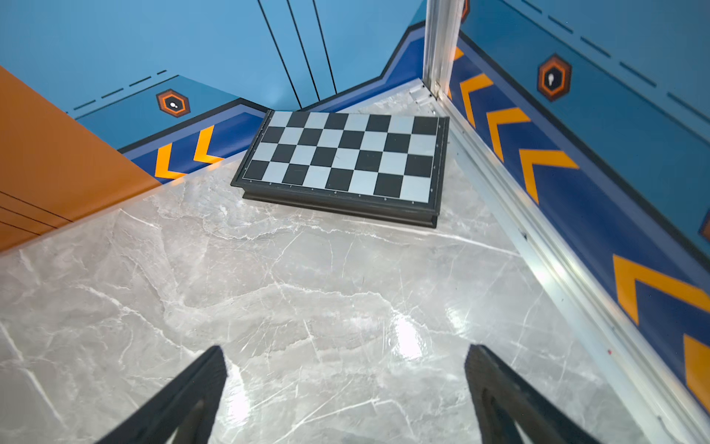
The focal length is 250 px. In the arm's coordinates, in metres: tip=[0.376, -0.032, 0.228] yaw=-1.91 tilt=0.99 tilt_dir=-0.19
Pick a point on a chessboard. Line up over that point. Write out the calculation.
Chessboard: at (338, 162)
Where the gripper would land: (388, 363)
Error right in the picture ≈ -0.054 m
Error up in the picture ≈ 0.246 m
Picture right, in the arm's axes = (cos(yaw), sin(yaw)) = (cos(-1.91), sin(-1.91)) = (-0.333, -0.943)
Picture up, in the arm's axes = (-sin(yaw), cos(yaw)) = (0.943, -0.333)
Move = error right × picture right + error up × picture up = -0.054 × (-0.333, -0.943) + 0.246 × (0.943, -0.333) = (0.250, -0.031) m
Goal = tip + move = (0.376, -0.032) + (0.250, -0.031) = (0.626, -0.063) m
Distance to move = √(0.250² + (-0.031)²) = 0.252 m
Already lined up (within 0.02 m)? 0.252 ≥ 0.02, so no
